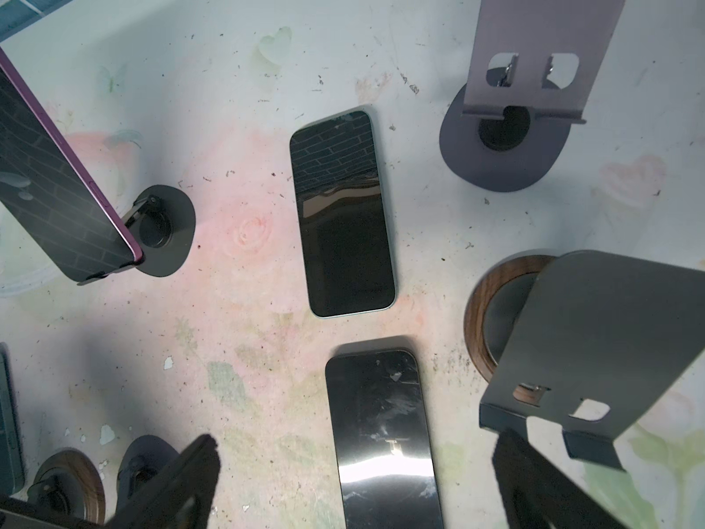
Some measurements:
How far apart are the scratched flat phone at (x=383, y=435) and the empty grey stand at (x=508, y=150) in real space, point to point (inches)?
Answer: 8.4
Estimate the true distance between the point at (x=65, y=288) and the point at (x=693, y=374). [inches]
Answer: 21.1
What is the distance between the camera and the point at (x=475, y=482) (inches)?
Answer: 8.0
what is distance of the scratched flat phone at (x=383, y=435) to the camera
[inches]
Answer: 8.4
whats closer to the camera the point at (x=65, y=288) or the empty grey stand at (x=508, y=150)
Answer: empty grey stand at (x=508, y=150)
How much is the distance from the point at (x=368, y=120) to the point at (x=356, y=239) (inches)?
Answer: 3.4
